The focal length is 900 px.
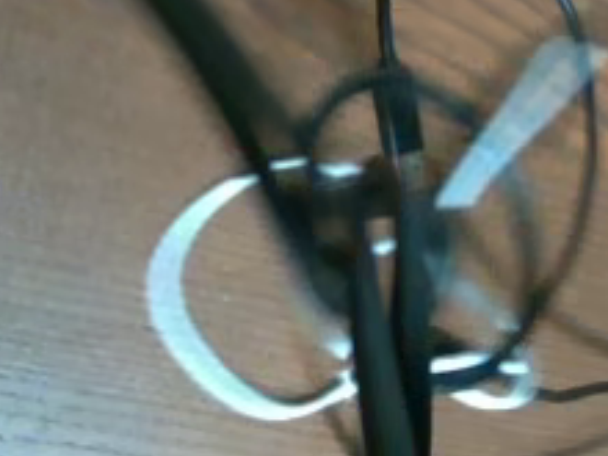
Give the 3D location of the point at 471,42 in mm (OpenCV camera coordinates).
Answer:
(63, -70, 331)

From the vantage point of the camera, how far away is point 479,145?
0.34 meters

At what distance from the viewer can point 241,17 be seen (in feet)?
0.98

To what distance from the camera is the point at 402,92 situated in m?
0.32

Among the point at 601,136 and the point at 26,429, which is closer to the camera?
the point at 26,429

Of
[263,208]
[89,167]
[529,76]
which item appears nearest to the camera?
[89,167]

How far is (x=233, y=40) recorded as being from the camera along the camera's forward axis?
0.30 metres

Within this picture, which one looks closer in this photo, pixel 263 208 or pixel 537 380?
pixel 263 208

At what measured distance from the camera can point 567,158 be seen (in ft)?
1.17

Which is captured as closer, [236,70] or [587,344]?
[236,70]

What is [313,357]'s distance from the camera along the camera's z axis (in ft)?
1.07

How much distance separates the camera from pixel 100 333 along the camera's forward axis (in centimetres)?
29.8

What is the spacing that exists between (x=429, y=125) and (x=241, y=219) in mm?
79

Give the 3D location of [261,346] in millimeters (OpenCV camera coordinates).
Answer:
(-14, 41, 319)

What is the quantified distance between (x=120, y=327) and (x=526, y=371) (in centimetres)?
16.6

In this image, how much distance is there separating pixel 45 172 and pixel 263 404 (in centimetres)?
10.9

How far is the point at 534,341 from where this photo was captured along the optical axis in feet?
1.19

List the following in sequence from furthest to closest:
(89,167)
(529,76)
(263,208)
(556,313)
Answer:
1. (556,313)
2. (529,76)
3. (263,208)
4. (89,167)

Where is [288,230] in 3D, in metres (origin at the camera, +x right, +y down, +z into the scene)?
(-0.004, 0.001, 0.316)

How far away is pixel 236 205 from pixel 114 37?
6.7 cm

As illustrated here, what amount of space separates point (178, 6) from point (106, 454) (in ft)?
0.48

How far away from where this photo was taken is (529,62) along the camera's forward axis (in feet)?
1.12

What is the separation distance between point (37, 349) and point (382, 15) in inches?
6.27
